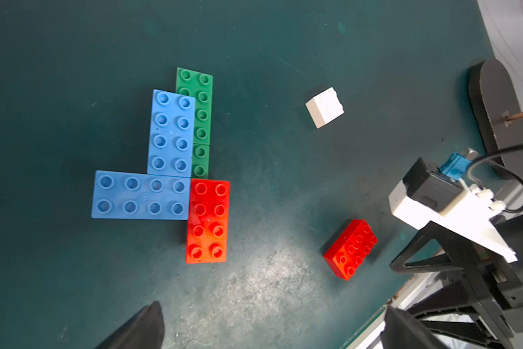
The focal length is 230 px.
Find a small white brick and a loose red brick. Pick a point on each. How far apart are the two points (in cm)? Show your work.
Small white brick: pixel (324, 107), depth ≈ 26.8 cm
Loose red brick: pixel (350, 249), depth ≈ 26.8 cm
Offset in the image plane ≈ 15.5 cm
Depth offset = 26.8 − 26.8 = 0.0 cm
Straight-line distance = √(offset in the image plane² + depth offset²) = √(15.5² + 0.0²) = 15.5 cm
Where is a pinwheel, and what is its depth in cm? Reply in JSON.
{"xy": [174, 169], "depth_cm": 18.0}
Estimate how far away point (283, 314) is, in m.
0.249
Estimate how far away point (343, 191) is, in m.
0.294
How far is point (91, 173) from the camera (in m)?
0.191
